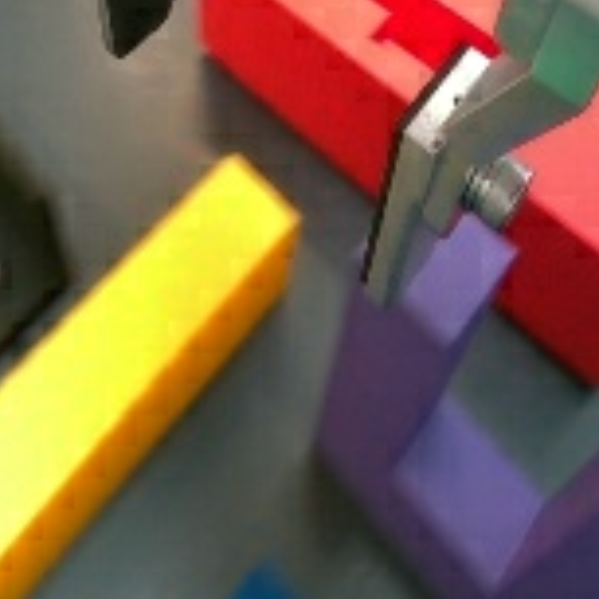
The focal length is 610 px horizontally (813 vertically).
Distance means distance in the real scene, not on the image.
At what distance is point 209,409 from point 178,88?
0.140 m

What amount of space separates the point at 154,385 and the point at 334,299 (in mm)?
94

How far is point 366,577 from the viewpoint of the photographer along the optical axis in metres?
0.229

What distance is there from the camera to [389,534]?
0.774ft

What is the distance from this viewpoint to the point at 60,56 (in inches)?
12.58

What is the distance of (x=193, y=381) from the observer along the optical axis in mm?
239

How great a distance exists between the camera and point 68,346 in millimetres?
211

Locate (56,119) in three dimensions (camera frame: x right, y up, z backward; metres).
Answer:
(-0.126, 0.070, -0.301)

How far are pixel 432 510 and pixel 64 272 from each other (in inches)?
6.43

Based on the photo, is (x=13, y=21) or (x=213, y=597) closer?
(x=213, y=597)

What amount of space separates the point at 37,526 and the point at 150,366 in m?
0.054

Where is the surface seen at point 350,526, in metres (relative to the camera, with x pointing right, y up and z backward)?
(0.018, -0.064, -0.236)

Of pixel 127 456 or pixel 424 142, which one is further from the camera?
pixel 127 456

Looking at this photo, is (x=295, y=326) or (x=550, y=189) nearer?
(x=550, y=189)

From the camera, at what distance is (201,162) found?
0.979 ft

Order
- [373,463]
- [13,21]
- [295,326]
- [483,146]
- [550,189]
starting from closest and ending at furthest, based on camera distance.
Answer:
[483,146] < [373,463] < [550,189] < [295,326] < [13,21]

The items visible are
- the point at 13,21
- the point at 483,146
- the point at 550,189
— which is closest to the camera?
the point at 483,146

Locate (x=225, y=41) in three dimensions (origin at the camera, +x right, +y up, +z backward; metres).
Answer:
(-0.039, 0.101, -0.311)

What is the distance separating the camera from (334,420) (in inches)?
8.73

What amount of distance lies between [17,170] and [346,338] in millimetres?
137

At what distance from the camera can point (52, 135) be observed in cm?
29.7

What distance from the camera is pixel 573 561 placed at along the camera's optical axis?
16.2cm

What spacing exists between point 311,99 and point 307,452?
125mm
